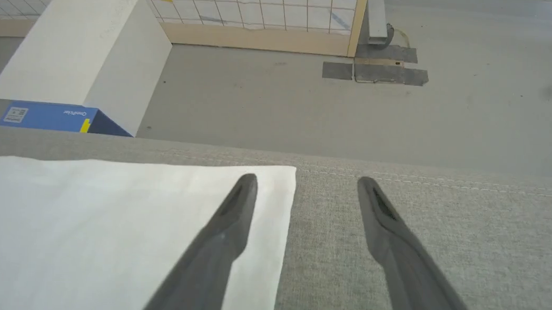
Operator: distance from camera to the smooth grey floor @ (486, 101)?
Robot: 22.1 inches
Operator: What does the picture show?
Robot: Two dark gripper fingers are above a grey fabric-like surface with a white cloth or sheet on its left, with a grey floor, a white box-like object, a blue box and a wire grid beyond.
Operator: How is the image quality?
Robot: The image is evenly lit and fairly clear, though a little soft and washed out.
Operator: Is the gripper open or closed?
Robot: The gripper is open.
